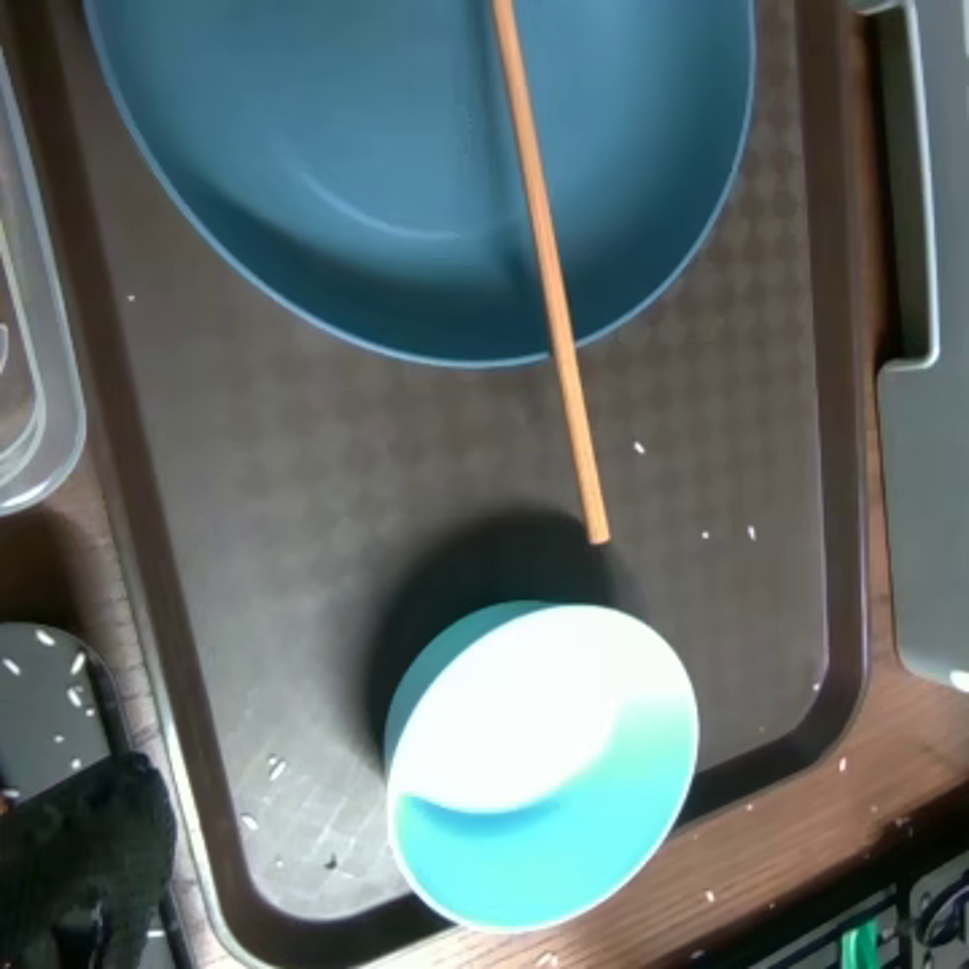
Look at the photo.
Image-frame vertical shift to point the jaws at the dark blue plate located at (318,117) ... Up.
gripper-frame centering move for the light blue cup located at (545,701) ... Left: 0.3 inches, then down: 6.2 inches.
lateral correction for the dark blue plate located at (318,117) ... Left.
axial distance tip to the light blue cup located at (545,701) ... 8.0 inches.
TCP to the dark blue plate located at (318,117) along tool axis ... 9.0 inches.
